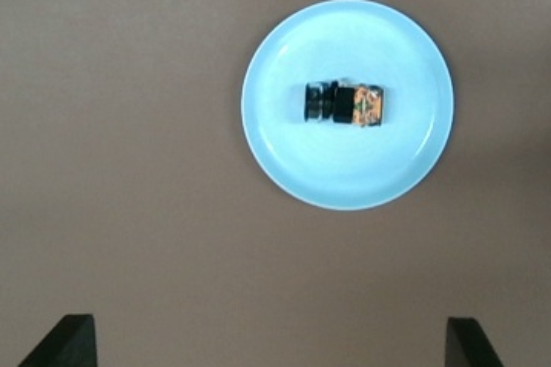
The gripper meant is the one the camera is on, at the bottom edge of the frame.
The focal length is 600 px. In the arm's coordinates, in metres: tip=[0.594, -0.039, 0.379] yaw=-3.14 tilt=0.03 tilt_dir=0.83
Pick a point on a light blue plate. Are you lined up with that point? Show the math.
Light blue plate: pixel (332, 165)
Going straight down, the gripper lands at: (306, 147)
Offset right in the image ≈ 0.023 m
Offset up in the image ≈ -0.016 m
Image right, in the arm's axes = (cos(yaw), sin(yaw)) = (cos(-3.14), sin(-3.14)) = (-1.000, -0.002)
Image up, in the arm's axes = (-sin(yaw), cos(yaw)) = (0.002, -1.000)
Move = offset right × image right + offset up × image up = 0.023 × (-1.000, -0.002) + (-0.016) × (0.002, -1.000) = (-0.023, 0.016) m
Target = tip + move = (0.594, -0.039) + (-0.023, 0.016) = (0.571, -0.023) m
Distance to move = √((-0.023)² + 0.016²) = 0.028 m
Lined up (within 0.02 m)? 0.028 ≥ 0.02, so no
